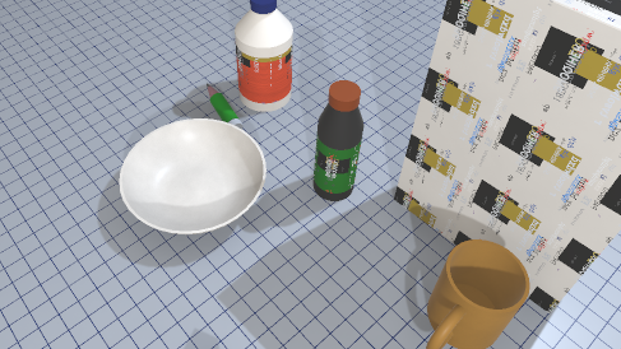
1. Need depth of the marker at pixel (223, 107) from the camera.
Along the camera's viewing axis, the marker at pixel (223, 107) is 26.4 in out.
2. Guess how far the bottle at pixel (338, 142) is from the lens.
The range from the camera to the bottle at pixel (338, 142) is 21.1 in.
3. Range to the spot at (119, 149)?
The distance between the camera and the spot at (119, 149) comes out to 25.4 in.
